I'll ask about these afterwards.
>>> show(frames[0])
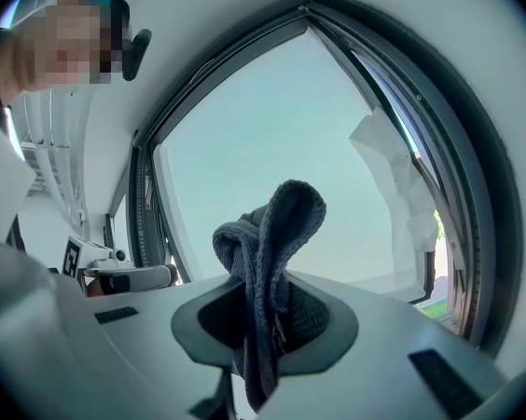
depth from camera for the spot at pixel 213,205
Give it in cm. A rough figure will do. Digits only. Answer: 45
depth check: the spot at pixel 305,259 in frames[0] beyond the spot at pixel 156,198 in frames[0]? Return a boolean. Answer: false
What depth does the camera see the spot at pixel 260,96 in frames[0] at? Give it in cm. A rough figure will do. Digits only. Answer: 33
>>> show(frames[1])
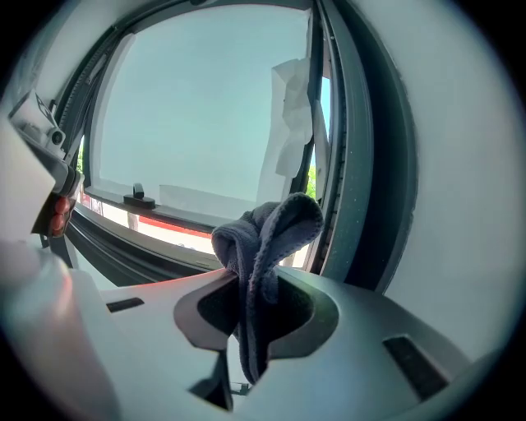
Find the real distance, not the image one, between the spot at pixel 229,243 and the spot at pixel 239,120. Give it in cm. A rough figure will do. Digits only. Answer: 27
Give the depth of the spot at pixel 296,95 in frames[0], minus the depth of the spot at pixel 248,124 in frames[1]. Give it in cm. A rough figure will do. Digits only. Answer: 5
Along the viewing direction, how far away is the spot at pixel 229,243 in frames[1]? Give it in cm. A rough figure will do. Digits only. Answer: 9
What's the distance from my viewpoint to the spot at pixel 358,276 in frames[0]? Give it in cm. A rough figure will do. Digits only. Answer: 28
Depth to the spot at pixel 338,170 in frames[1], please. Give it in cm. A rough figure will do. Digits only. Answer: 10
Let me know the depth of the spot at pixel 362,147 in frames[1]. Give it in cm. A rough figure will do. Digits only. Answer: 8
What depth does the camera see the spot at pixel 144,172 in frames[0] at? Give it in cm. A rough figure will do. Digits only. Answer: 50
